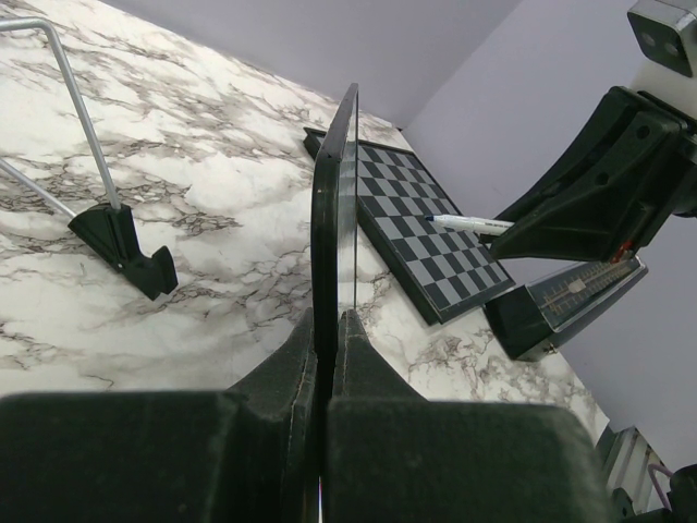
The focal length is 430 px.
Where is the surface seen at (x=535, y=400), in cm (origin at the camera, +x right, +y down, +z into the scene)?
(24.5, 17.9, 56.6)

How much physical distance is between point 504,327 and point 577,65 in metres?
0.500

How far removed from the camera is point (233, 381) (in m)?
0.294

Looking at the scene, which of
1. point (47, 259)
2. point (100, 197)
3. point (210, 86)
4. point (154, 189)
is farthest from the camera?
point (210, 86)

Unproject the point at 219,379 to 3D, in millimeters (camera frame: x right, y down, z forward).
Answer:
(-90, 77, 288)

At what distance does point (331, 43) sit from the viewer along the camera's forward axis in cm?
69.8

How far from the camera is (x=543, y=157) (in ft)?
2.597

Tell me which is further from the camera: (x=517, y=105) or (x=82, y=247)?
(x=517, y=105)

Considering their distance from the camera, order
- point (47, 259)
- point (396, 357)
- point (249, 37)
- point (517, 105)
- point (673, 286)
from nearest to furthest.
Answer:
point (47, 259), point (396, 357), point (249, 37), point (673, 286), point (517, 105)

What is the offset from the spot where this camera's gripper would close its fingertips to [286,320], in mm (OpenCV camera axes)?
(-49, 28, 215)

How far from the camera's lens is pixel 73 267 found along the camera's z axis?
270 mm

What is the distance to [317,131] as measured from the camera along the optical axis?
592 millimetres

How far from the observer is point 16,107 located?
0.318 metres

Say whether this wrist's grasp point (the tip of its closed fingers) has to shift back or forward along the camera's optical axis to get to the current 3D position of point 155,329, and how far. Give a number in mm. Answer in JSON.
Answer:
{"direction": "forward", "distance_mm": 132}

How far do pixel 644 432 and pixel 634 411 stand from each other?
3.6 centimetres

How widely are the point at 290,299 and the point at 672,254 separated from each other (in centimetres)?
63.8

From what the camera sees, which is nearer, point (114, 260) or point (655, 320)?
point (114, 260)

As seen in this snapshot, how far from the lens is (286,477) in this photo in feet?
0.186

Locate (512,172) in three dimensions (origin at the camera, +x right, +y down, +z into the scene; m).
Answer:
(0.314, -0.183, 0.828)

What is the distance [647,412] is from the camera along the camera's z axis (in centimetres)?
70.7

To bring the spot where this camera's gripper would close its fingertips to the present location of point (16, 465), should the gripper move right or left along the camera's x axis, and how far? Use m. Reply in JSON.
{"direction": "left", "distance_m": 0.017}

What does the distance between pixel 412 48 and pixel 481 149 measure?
24.0 centimetres

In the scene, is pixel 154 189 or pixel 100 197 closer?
pixel 100 197

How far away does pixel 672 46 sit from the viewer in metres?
0.230

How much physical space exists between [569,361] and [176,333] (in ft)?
2.372

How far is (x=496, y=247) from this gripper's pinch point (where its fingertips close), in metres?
0.180

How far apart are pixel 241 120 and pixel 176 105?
85 mm
